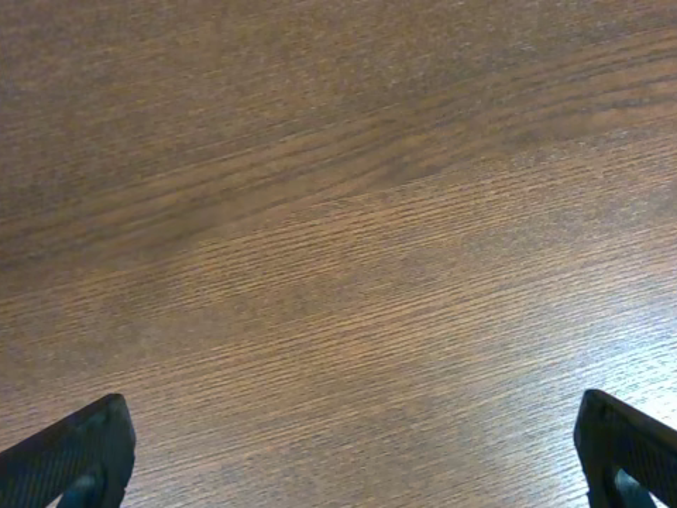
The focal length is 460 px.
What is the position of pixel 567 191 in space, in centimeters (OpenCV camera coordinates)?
(11.3, -3.1, 22.0)

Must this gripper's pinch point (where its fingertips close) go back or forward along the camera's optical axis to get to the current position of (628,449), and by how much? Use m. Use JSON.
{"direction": "back", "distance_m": 0.019}

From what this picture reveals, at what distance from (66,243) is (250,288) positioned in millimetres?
85

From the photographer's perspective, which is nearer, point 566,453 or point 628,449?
point 628,449

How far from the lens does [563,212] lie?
21.9 cm

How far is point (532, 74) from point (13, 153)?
0.821ft

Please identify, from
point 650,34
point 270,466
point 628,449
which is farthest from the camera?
point 650,34

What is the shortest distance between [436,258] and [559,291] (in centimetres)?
6.2

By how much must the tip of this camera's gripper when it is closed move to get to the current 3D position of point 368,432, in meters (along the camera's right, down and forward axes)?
(0.011, 0.047, 0.112)

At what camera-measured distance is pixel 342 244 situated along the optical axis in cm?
21.4

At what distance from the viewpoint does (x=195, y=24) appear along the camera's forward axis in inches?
8.77

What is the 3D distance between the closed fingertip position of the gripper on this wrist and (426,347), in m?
0.122

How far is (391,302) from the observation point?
0.697 ft

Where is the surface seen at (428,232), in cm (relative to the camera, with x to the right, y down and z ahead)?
(4.3, -1.0, 21.6)

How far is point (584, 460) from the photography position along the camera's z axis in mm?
91

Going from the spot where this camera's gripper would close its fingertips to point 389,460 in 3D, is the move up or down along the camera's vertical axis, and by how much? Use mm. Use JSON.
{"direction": "down", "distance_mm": 60}

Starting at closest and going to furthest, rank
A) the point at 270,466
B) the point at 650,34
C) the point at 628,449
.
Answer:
the point at 628,449 → the point at 270,466 → the point at 650,34

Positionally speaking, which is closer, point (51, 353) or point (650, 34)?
point (51, 353)

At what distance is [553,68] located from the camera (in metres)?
0.226

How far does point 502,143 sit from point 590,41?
7.4 cm

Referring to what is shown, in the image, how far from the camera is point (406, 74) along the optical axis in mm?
224

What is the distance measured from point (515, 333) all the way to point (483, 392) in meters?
0.032

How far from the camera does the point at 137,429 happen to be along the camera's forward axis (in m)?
0.204

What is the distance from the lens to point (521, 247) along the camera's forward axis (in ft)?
0.711

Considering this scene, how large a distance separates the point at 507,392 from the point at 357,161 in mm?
130

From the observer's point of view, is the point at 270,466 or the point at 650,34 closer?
the point at 270,466

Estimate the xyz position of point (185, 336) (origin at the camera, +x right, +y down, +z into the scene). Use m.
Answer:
(-0.068, 0.037, 0.208)
